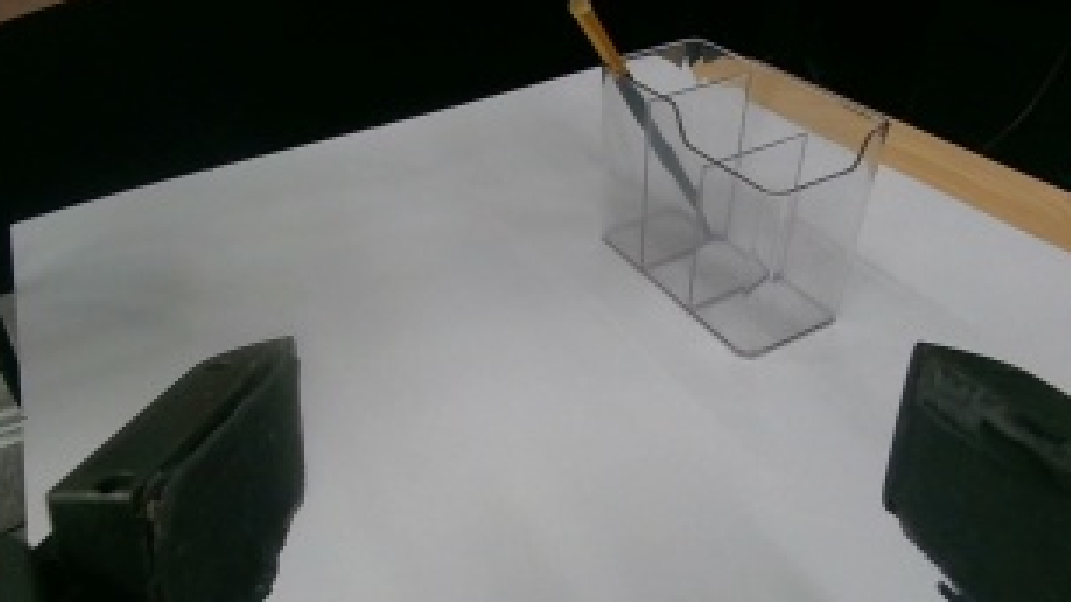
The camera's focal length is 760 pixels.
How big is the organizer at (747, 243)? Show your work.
True size ~ 12.8 cm
Edge pixels: (607, 153), (852, 247)
Size in pixels = sqrt((852 - 607)**2 + (247 - 153)**2) = 262 px
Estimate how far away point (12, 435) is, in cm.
124.4
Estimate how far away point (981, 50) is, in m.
1.346
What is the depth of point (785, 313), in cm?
34.4
